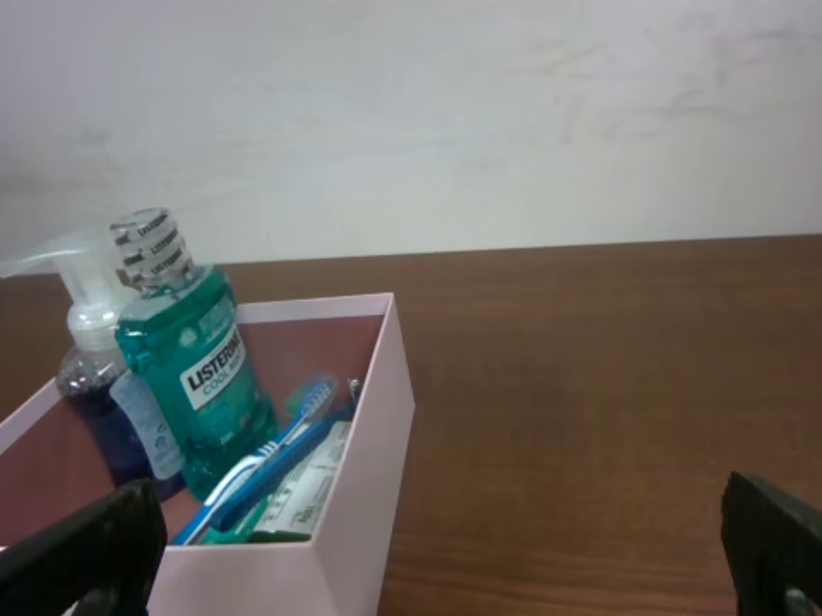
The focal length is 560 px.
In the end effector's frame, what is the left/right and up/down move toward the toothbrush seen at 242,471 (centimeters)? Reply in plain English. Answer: Aligning the claw with the toothbrush seen at 242,471 in the end effector's frame takes 11.2 cm to the left and 15.5 cm down.
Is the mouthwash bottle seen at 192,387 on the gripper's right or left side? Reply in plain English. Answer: For alignment with the mouthwash bottle seen at 192,387, the direction of travel is left.
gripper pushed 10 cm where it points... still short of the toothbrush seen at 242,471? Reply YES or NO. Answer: YES
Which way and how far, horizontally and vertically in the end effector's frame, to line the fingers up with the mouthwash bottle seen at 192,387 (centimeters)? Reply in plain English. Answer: In the gripper's frame, pointing the fingers straight at the mouthwash bottle seen at 192,387 calls for a shift of 13.1 cm to the left and 9.7 cm down.
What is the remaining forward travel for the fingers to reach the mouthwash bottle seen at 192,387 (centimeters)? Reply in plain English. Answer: The forward offset of the mouthwash bottle seen at 192,387 from the gripper's fingertips along the gripper's pointing direction is 18.7 cm.
